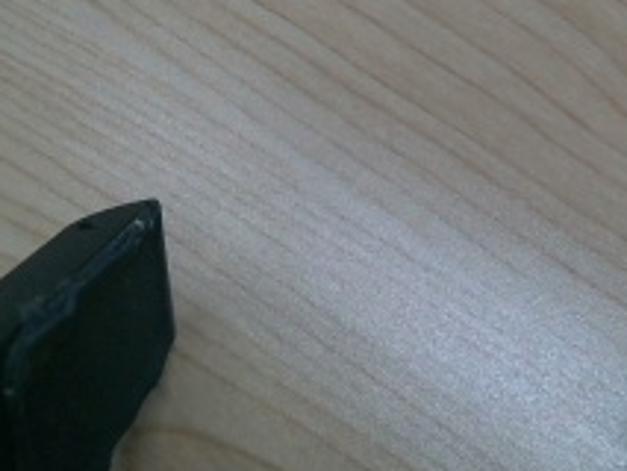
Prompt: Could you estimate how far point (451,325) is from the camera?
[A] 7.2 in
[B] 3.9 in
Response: B

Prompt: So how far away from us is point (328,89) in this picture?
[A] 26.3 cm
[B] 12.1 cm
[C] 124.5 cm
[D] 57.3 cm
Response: B

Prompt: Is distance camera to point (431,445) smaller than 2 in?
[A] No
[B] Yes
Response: A

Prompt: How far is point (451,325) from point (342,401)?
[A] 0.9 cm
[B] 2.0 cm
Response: B

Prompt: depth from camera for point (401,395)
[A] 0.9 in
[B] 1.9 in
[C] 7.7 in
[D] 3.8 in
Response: D

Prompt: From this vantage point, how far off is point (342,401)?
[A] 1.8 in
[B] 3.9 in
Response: B

